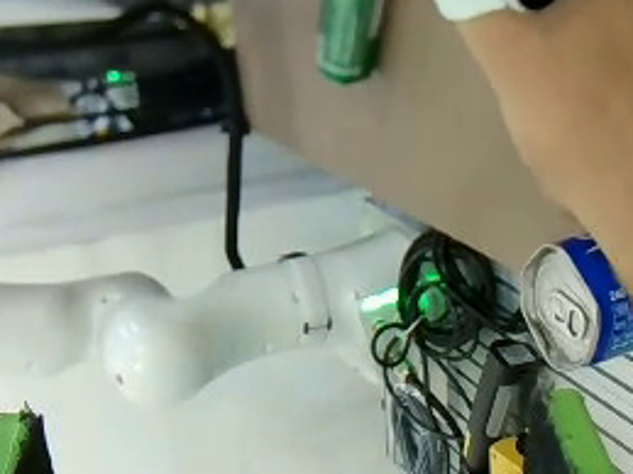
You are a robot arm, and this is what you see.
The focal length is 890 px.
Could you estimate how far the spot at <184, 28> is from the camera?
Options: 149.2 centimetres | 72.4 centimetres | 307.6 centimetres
149.2 centimetres
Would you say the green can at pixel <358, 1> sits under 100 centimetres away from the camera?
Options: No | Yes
Yes
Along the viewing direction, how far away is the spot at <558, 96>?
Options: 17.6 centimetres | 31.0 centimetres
31.0 centimetres
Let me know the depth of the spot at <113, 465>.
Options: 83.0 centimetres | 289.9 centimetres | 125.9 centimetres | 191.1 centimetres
191.1 centimetres
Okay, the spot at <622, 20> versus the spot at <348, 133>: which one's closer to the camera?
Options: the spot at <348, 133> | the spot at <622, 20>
the spot at <622, 20>
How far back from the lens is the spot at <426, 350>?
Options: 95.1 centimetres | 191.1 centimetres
95.1 centimetres
